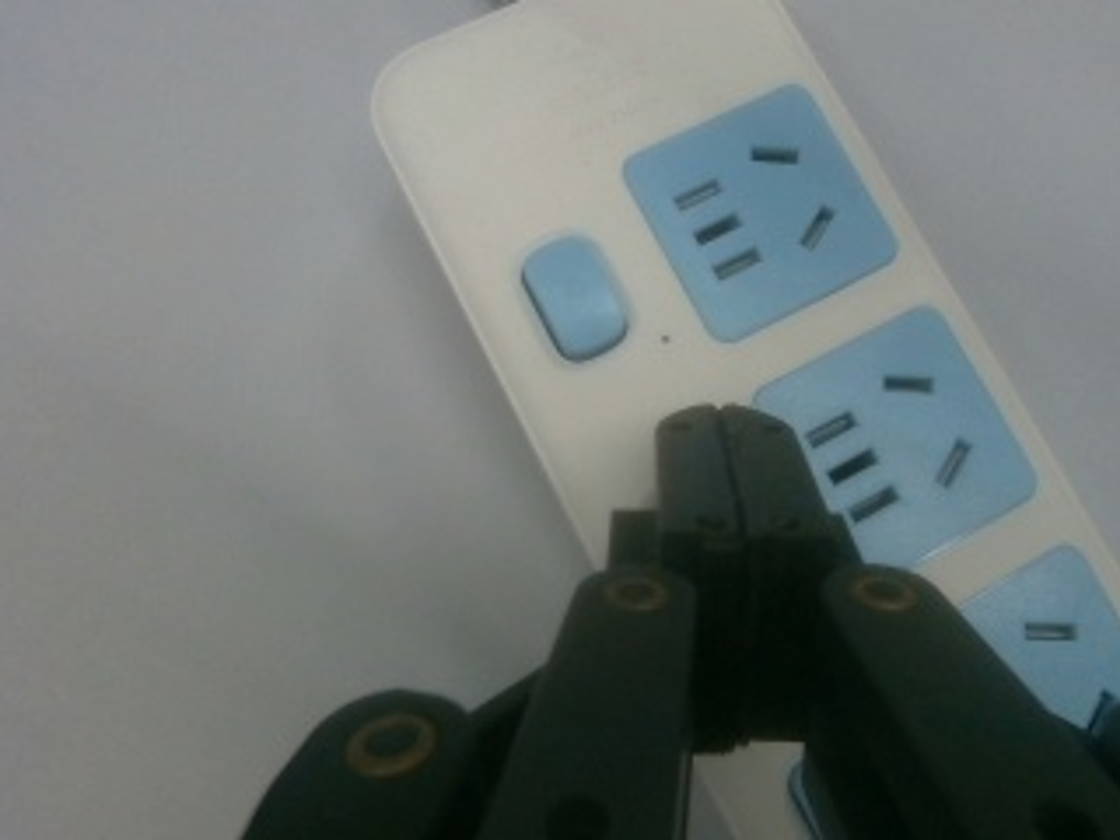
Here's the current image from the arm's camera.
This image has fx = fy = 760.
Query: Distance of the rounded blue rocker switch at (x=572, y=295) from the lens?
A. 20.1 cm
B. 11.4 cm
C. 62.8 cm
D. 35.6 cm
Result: B.
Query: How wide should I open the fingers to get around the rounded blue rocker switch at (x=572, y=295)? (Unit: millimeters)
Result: 13 mm
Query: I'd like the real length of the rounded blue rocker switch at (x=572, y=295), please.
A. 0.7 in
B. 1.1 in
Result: A.
